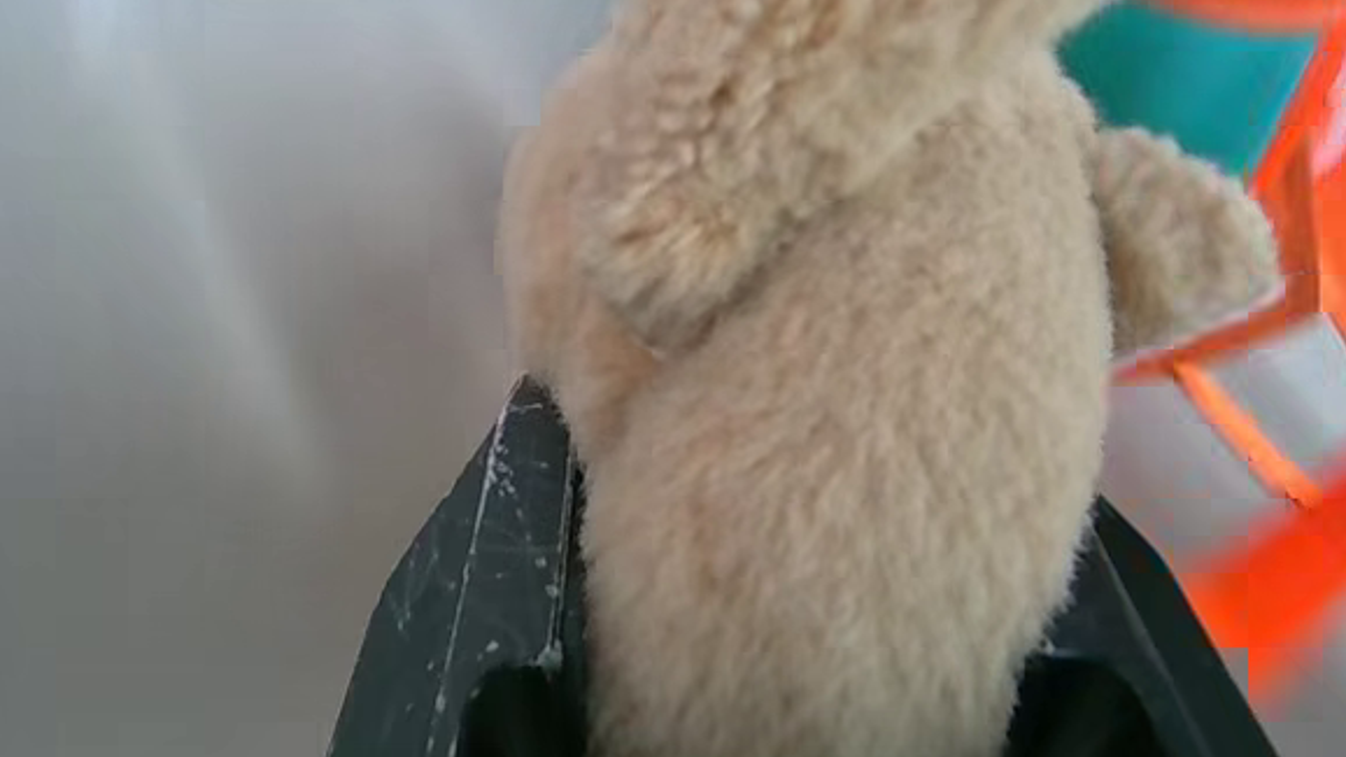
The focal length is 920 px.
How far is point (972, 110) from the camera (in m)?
0.063
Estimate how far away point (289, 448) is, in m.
0.136
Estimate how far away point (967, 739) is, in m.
0.057
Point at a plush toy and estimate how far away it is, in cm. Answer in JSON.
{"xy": [839, 385], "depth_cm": 5.9}
